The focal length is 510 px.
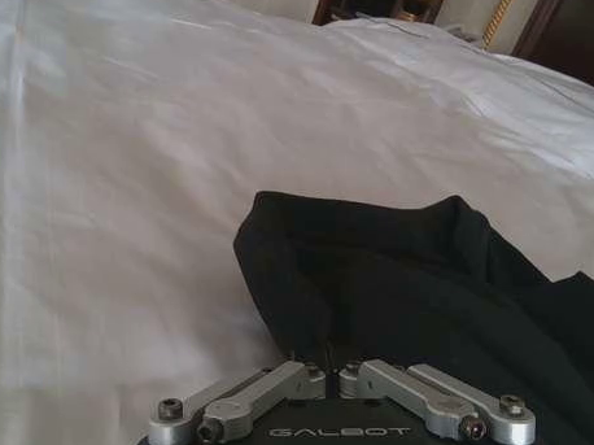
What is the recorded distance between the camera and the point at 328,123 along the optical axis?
0.59 metres

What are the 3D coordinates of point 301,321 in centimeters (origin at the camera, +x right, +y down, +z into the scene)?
(0.2, 4.4, 22.5)

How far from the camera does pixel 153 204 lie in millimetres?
314

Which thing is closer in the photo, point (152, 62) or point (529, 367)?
point (529, 367)

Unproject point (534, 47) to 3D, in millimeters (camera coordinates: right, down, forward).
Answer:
(939, -691, 2025)

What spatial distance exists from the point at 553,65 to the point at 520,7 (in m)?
0.34

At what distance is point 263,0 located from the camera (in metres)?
3.37

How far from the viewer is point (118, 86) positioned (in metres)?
0.48

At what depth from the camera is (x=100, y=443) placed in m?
0.17

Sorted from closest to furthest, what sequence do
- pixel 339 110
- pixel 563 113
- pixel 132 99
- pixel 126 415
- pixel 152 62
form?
pixel 126 415
pixel 132 99
pixel 152 62
pixel 339 110
pixel 563 113

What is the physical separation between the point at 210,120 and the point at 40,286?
289 mm

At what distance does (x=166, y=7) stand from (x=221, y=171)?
0.59 metres

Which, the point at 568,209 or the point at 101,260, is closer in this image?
the point at 101,260

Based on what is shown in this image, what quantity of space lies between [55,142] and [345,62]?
0.70 m

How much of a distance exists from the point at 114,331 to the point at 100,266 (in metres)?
0.04

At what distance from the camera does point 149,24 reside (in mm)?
726

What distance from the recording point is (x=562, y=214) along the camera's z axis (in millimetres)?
612

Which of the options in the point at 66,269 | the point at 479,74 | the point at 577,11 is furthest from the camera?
the point at 577,11

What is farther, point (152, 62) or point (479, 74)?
point (479, 74)

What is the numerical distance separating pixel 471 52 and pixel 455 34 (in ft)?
3.03

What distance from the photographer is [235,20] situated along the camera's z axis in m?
1.00

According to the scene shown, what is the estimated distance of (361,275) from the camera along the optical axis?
0.27 metres

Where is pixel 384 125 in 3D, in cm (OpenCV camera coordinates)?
(11.2, -12.5, 66.0)
